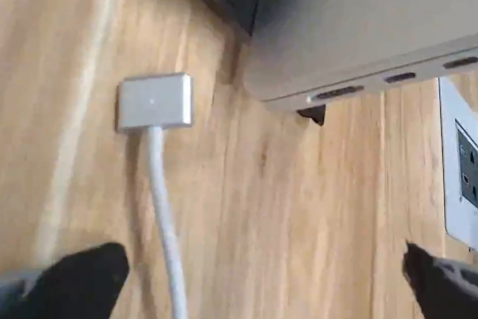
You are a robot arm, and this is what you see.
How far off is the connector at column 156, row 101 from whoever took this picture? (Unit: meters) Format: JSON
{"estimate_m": 0.122}

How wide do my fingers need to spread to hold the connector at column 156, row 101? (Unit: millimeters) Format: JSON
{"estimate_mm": 13}

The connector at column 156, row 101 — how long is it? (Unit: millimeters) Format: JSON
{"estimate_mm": 19}

